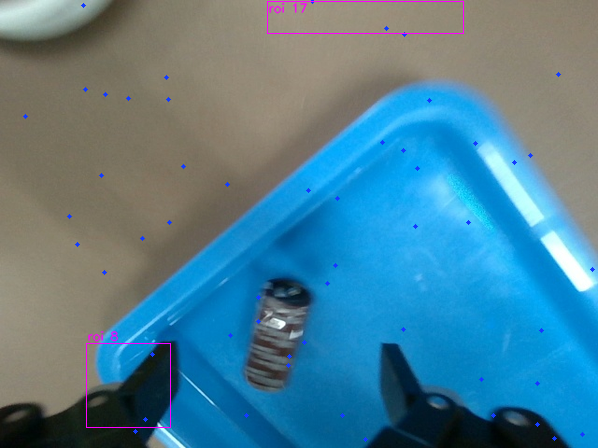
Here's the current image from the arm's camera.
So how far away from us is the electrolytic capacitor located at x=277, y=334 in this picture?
0.204 m.

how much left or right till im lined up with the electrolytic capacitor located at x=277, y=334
0.003 m left.

